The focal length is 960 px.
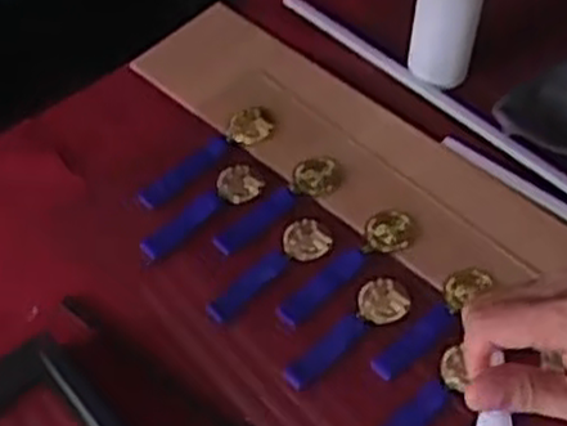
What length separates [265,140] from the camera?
41.59 inches

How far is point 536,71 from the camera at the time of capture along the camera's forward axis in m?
1.14

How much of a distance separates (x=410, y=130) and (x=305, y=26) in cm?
22.3

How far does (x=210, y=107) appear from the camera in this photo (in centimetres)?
109.3

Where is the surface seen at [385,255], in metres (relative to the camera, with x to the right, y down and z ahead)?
(0.100, 0.042, 0.952)

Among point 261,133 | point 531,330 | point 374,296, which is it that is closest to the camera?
point 531,330

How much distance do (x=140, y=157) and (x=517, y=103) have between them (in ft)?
1.39

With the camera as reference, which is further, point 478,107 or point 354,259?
point 478,107

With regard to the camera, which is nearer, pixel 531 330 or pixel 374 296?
pixel 531 330

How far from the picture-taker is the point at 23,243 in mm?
938

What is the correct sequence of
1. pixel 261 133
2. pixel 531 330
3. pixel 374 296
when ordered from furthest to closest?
pixel 261 133, pixel 374 296, pixel 531 330

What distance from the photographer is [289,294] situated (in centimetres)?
93.0

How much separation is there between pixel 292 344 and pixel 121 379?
6.37 inches

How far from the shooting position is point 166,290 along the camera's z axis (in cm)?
92.8

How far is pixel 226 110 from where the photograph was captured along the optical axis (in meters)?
1.09

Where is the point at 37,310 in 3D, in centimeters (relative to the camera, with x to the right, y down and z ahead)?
(-23.8, 9.4, 91.4)

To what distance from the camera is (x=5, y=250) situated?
93.2cm

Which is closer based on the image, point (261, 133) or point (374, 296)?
point (374, 296)

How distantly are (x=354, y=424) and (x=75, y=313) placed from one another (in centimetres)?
28.4

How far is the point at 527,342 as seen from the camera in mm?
439

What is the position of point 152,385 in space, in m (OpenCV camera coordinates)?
(-0.117, 0.154, 0.845)

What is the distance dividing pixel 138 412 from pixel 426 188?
0.38 m

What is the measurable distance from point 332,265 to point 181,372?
0.19 m
